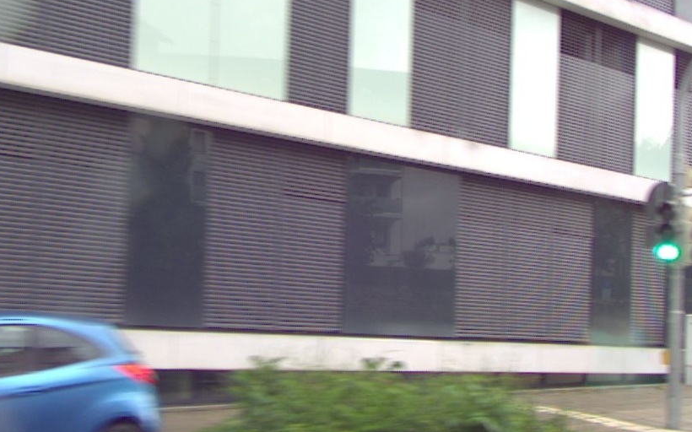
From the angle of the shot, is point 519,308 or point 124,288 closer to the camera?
point 124,288

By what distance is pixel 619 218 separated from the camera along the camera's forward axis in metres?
19.6

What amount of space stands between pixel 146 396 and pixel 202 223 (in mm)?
5706

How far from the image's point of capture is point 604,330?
18.8 m

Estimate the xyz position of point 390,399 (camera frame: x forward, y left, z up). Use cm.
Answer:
(862, -45, -183)

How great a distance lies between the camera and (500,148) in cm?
1668

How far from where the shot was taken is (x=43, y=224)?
11062 mm

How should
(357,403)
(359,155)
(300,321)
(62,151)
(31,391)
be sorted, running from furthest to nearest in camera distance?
(359,155), (300,321), (62,151), (357,403), (31,391)

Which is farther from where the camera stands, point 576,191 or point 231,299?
point 576,191

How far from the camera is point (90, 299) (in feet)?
37.6

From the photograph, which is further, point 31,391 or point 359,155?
point 359,155

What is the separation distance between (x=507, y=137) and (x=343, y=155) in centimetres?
425

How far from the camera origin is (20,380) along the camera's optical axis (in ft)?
20.8

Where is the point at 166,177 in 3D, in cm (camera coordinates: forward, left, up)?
(1236, 271, 56)

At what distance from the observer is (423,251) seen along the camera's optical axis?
51.4 feet

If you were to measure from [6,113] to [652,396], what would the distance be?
39.1 ft

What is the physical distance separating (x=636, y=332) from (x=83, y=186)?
13.3m

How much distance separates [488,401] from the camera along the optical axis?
30.1ft

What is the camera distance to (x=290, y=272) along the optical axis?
13.7 meters

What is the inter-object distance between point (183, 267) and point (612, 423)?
662 cm

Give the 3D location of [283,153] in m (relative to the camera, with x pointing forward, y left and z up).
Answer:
(13.80, 1.04, 0.98)

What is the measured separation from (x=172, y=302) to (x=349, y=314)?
11.7 feet

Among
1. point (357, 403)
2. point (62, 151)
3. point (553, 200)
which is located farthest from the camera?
point (553, 200)
